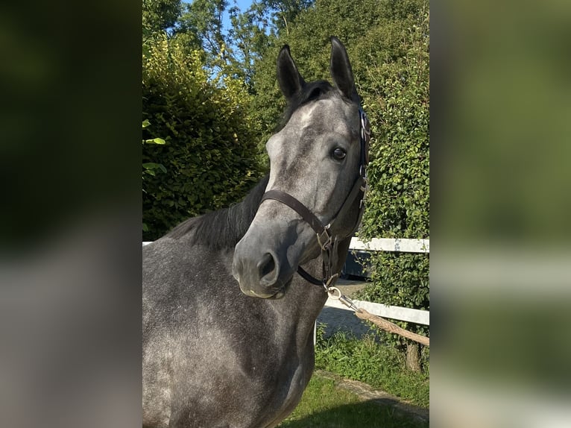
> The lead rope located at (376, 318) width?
Roughly 0.02 m.
